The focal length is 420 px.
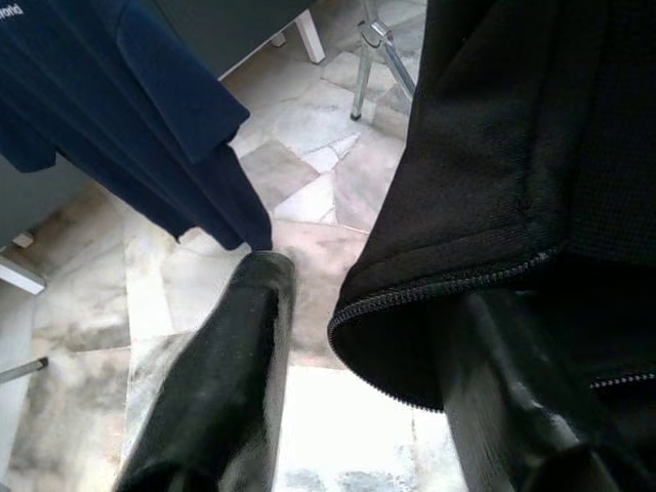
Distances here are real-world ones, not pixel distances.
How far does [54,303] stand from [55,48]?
2.987 ft

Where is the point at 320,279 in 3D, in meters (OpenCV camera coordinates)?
(-0.025, 0.072, 0.903)

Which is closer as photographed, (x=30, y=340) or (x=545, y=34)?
(x=545, y=34)

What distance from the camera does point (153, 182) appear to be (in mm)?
646

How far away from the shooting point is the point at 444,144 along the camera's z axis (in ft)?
0.345

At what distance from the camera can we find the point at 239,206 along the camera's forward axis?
28.09 inches

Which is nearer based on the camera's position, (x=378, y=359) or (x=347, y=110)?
(x=378, y=359)

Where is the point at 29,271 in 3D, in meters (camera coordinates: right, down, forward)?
(-0.841, 0.069, 1.140)

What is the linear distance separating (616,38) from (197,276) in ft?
3.354

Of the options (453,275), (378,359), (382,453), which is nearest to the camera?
(453,275)

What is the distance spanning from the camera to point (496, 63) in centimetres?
10.0

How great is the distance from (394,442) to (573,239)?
708 millimetres

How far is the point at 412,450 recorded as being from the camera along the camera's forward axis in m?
0.683

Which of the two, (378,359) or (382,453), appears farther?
(382,453)

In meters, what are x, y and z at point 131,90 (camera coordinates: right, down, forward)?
(-0.233, -0.181, 0.478)

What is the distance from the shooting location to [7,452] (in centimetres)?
93.6

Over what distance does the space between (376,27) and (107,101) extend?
1.673 feet

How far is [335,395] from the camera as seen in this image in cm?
76.6

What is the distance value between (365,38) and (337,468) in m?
0.804

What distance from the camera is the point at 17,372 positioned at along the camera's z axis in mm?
942

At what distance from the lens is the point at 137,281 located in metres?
1.076

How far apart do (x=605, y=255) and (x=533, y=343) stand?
24 mm

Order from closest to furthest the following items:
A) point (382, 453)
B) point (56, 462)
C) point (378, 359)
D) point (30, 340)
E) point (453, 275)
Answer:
point (453, 275) < point (378, 359) < point (382, 453) < point (56, 462) < point (30, 340)
